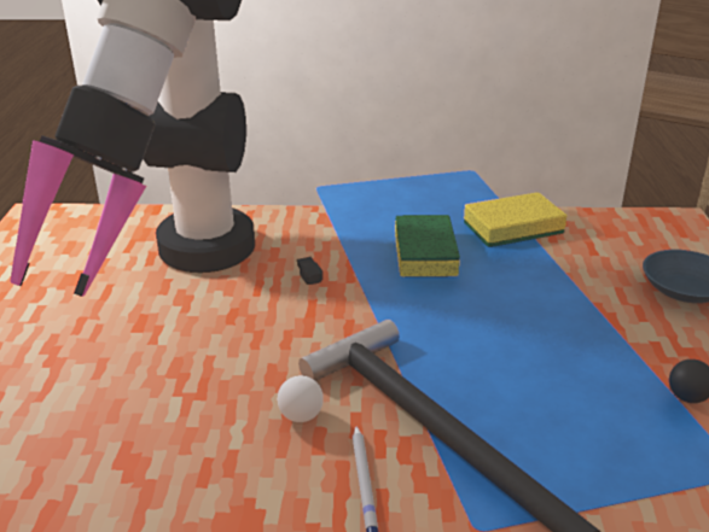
Prompt: Tell me the distance from the viewpoint to the sponge located at (515, 218). I need it in centimetres. A rough figure will do.
Response: around 104 cm

Prompt: Tell me the distance from the viewpoint to the spot at (231, 222). I need it in centimetres. A rough figure will do.
Response: around 101 cm

Prompt: Tell me the distance from the viewpoint to the ball located at (692, 380). I need it in centimetres. A rough figure will do.
Response: around 75 cm

Prompt: Tell me the distance from the viewpoint to the bowl located at (690, 275). I need it in centimetres. A rough figure will do.
Response: around 97 cm

Prompt: Tell me the distance from the viewpoint to the spot at (349, 11). I need it in centimetres. A rough figure will do.
Response: around 135 cm

Prompt: Tell me the distance from the viewpoint to the spot at (179, 245). I need it in centimetres. A rough figure will do.
Response: around 98 cm

Prompt: distance from camera to the spot at (617, 180)? I need it in centimetres. A rough figure will do.
Response: around 150 cm

